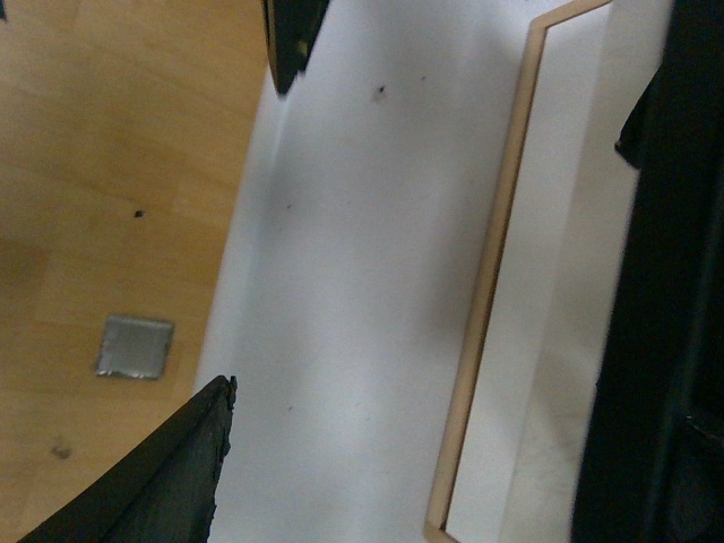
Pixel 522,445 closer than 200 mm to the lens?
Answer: no
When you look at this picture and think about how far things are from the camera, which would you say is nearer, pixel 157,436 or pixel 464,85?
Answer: Going with pixel 157,436.
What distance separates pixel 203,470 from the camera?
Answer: 84 mm from the camera.
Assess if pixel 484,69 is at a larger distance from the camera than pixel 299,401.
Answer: yes
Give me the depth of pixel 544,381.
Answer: Maybe 243 mm.
